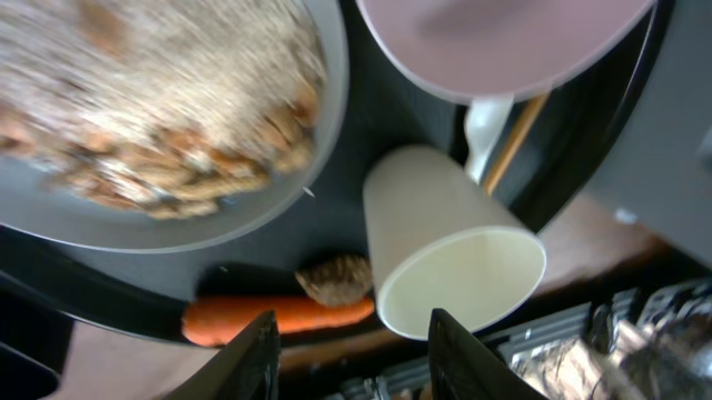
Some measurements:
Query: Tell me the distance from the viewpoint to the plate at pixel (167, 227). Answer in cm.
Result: 19.7 cm
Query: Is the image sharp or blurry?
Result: The image is rather soft and blurry over much of the scene.
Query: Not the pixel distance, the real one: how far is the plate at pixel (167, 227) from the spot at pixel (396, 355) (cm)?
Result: 24.9 cm
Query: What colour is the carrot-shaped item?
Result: It is orange.
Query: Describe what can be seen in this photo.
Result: A dark round tray holds a bowl of nuts or similar brown pieces, a pale cup lying on its side, a pinkish bowl, and an orange carrot-shaped item beside a small brown lump. A white utensil and a thin wooden stick lie partly under the pinkish bowl. Two dark gripper fingers reach in from the bottom edge.
